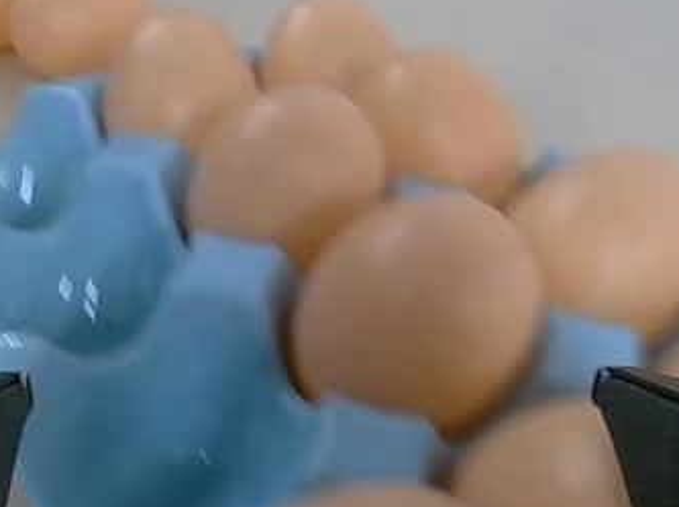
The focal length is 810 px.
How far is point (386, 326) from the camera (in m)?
0.15
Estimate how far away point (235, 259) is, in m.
0.17
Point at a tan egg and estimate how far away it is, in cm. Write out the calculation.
Location: (416, 318)
Opposite edges: (310, 274), (537, 334)
Size in the image = √((537 - 310)² + (334 - 274)²) = 235 px
Real size ≈ 4.4 cm
Depth = focal length × real size / size in the image = 810 × 4.4 / 235 = 15.2 cm
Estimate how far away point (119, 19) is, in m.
0.27
